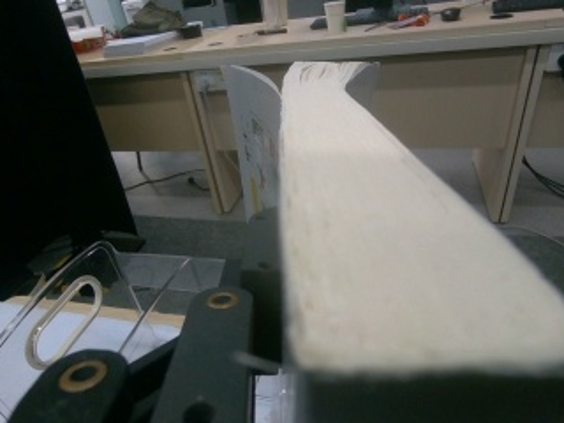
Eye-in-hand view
From the lens, the spot at (503, 92) is about 125 cm away.
A string stretched from the spot at (503, 92) to the spot at (499, 97) would measure 2 cm.
The distance between the lens and the spot at (503, 117) is 130 cm.
The spot at (300, 50) and the spot at (214, 127) differ in depth, and the closer of them is the spot at (300, 50).
Judging by eye, the spot at (184, 254) is 162 cm from the camera.
